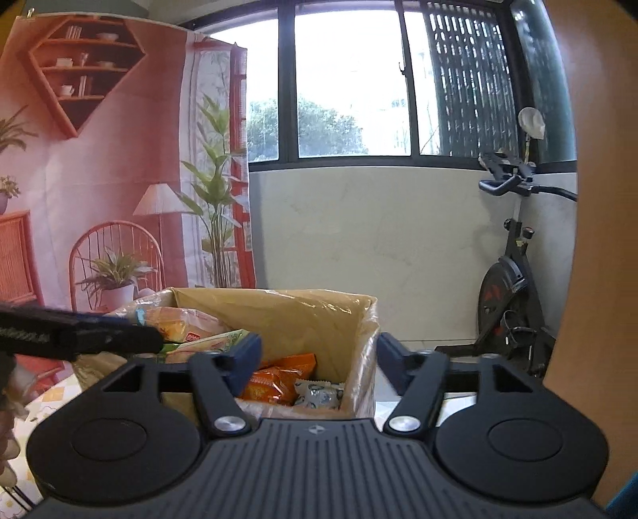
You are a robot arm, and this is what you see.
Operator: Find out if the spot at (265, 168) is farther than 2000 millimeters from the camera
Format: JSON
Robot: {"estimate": false}
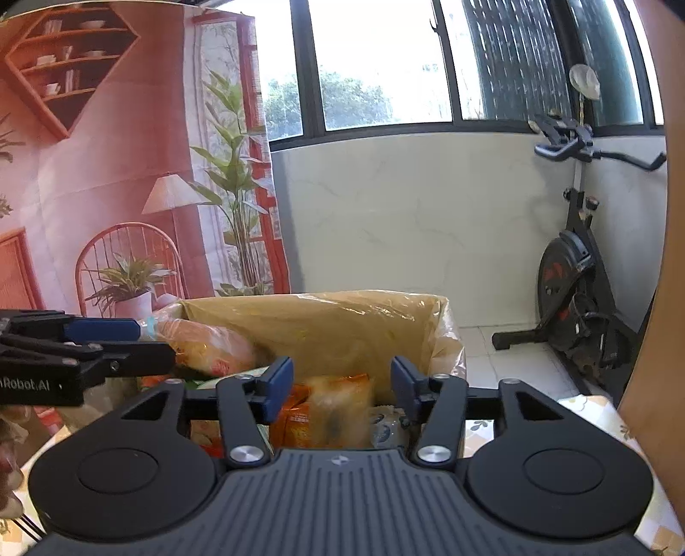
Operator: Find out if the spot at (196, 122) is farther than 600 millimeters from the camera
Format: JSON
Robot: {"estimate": true}
